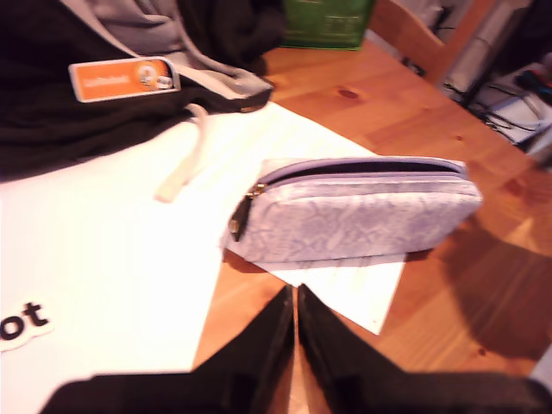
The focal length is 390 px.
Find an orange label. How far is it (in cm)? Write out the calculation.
Position in the image: (123, 78)
Opposite edges: (72, 84), (174, 72)
Size in the image = √((174 − 72)² + (84 − 72)²) = 103 px
Actual size ≈ 9.9 cm
Distance from the camera = focal length × actual size / size in the image = 390 × 9.9 / 103 = 37.5 cm
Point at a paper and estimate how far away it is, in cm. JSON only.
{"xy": [125, 263], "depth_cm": 28.1}
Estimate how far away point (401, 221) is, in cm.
29.5
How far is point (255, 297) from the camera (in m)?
0.288
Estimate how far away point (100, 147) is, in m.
0.337
